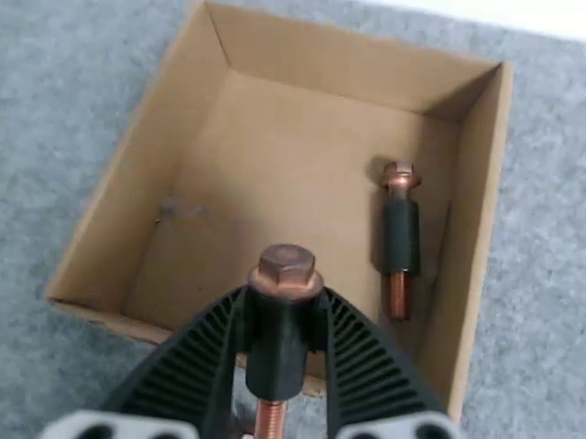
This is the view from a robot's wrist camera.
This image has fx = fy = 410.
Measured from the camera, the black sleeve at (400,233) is 194 mm away.
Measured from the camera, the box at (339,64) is 211 mm away.
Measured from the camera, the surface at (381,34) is 257 mm away.
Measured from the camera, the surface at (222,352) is 97 mm away.
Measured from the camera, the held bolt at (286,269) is 114 mm away.
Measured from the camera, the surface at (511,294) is 199 mm away.
